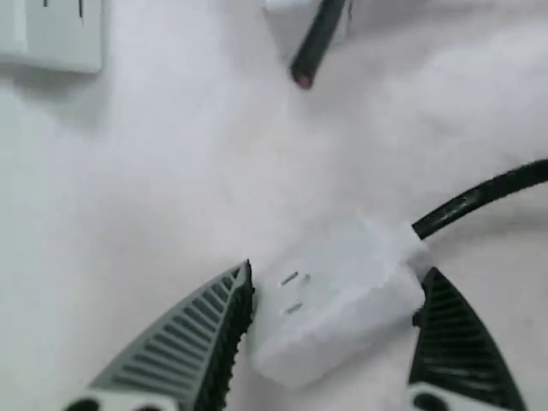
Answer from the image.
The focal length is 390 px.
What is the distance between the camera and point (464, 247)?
104 mm from the camera.

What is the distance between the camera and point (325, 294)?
101 mm from the camera.

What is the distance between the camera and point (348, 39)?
98 mm from the camera.

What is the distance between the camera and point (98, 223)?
126 mm from the camera.

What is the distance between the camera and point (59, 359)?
142 mm from the camera.

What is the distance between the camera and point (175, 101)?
109 mm from the camera.

